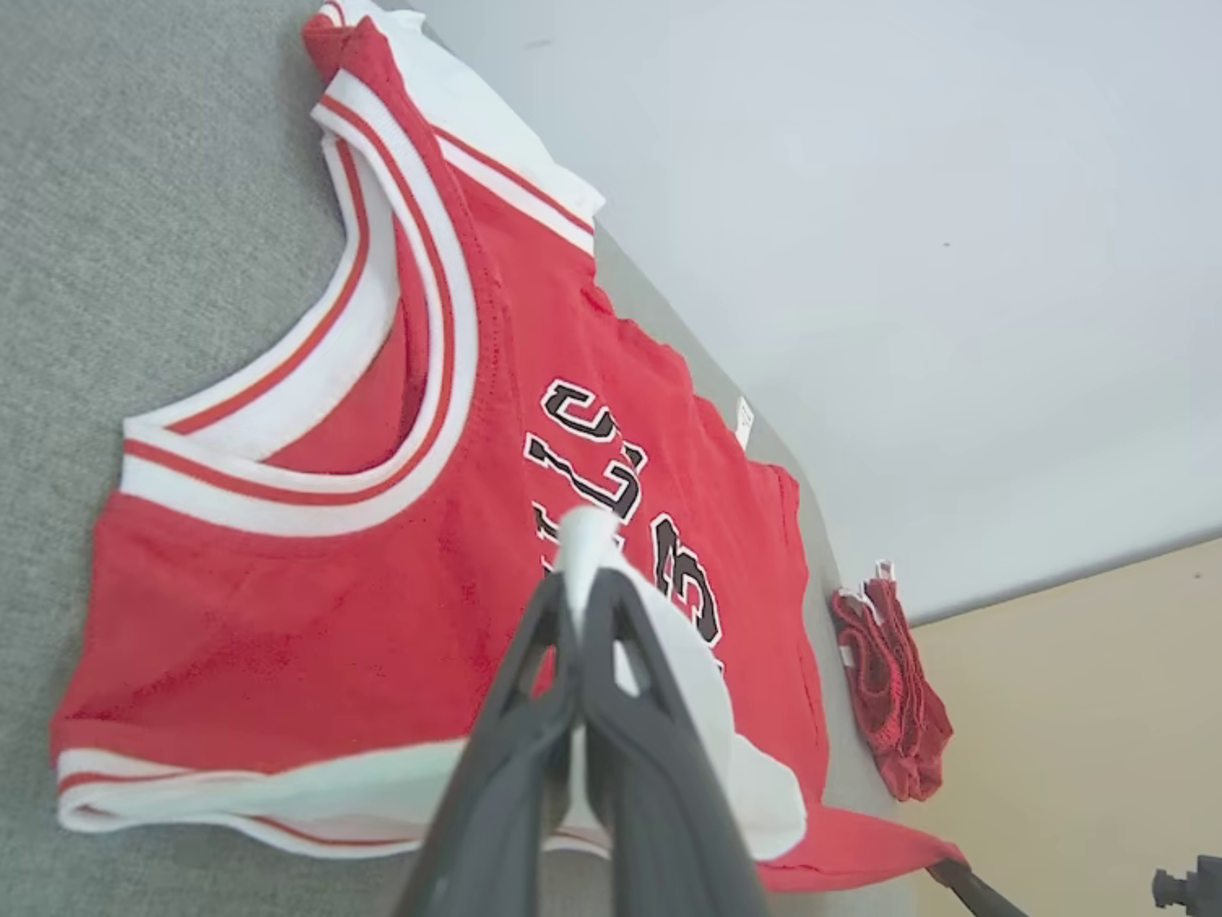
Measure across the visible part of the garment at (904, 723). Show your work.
True size ≈ 17.5 cm
Edge pixels: (854, 592), (932, 794)
Apparent size = √((932 - 854)² + (794 - 592)²) = 217 px
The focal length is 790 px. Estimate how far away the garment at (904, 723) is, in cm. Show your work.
Depth = focal length × true size / apparent size = 790 × 17.5 / 217 = 63.7 cm
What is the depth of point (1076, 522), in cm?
115.1
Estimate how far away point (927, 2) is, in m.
0.577
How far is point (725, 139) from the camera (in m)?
0.657
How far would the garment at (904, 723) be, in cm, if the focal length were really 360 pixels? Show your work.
Depth = focal length × true size / apparent size = 360 × 17.5 / 217 = 29.0 cm
